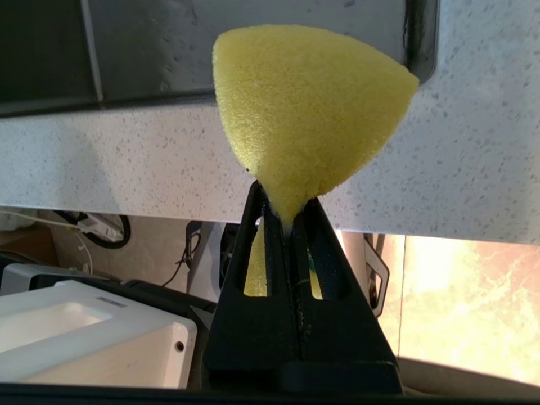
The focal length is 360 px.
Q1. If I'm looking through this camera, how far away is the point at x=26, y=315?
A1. 33.6cm.

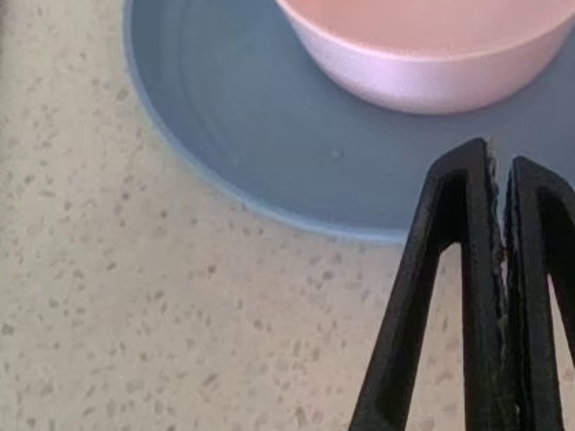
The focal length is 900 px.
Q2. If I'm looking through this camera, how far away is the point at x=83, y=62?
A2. 34.3cm.

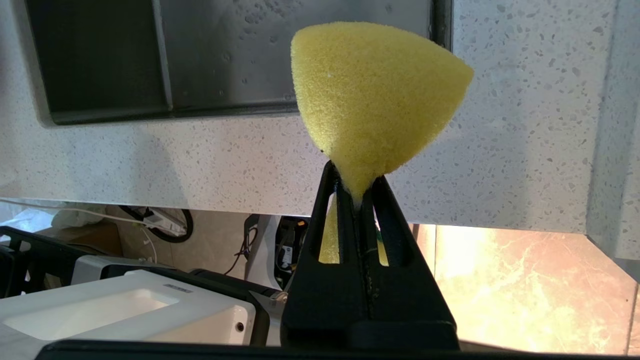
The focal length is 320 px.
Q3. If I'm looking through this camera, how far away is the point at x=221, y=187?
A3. 36.4cm.

